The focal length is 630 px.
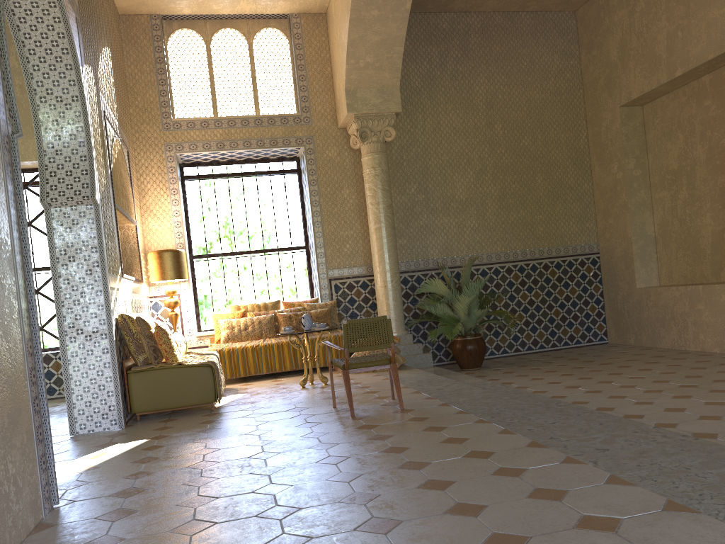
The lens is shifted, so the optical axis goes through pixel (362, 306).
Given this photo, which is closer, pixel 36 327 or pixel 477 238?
pixel 36 327

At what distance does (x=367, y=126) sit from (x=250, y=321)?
16.0 feet

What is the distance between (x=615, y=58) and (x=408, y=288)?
7.06m

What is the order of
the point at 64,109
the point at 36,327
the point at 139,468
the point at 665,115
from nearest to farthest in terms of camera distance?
the point at 36,327
the point at 139,468
the point at 64,109
the point at 665,115

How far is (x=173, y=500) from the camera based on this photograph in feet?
16.7

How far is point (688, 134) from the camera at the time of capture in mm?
13231

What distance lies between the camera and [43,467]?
508 cm

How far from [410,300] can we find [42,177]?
8491 millimetres

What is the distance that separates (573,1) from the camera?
49.4 ft

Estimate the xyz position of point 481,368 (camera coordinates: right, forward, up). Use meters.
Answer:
(2.59, 13.64, -1.34)

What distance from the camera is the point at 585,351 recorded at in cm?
1468

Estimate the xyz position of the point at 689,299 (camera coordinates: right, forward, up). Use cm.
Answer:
(671, 1285, 14)

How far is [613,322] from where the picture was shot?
15.5m

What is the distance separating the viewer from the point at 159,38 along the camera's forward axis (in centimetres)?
1354

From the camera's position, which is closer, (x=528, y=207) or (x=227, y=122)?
(x=227, y=122)

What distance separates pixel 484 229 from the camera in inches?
595

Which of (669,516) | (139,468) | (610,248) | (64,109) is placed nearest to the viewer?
(669,516)

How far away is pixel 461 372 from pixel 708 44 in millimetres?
7811

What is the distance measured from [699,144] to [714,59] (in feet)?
6.03

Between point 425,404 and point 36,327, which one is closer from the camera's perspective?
point 36,327

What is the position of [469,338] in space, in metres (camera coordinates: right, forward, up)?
(2.29, 13.37, -0.68)

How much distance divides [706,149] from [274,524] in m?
12.4

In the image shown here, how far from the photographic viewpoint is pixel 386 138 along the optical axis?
44.8 feet
